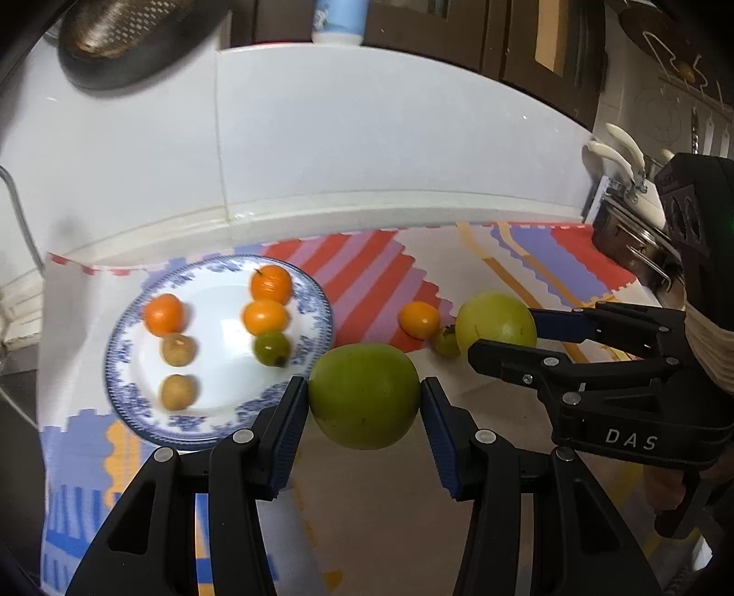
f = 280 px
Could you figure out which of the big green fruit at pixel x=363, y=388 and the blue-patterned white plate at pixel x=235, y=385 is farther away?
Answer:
blue-patterned white plate
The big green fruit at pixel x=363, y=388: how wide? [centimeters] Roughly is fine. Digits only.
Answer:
4
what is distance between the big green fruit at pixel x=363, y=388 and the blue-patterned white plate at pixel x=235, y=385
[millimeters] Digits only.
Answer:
134
